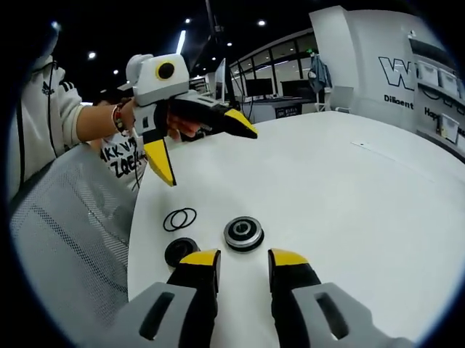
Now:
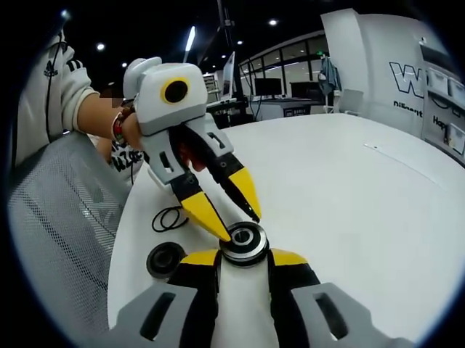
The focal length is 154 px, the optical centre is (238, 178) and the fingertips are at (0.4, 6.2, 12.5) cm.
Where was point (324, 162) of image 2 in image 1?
[312, 161]
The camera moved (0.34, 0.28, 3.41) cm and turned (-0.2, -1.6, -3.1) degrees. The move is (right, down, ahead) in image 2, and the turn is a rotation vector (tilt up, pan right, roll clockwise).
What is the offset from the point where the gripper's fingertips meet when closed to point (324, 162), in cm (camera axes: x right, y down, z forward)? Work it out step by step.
In image 1: (312, 161)
Lens distortion: too large to triangulate
Depth by eye ≈ 25.8 cm
Right of the camera ≈ 16.1 cm
Down from the camera ≈ -3.0 cm
From the fingertips = (right, down, depth) - fingertips = (16.1, -3.0, 25.8) - (0.4, 6.2, 12.5) = (15.7, -9.2, 13.3) cm
Between the fingers? no
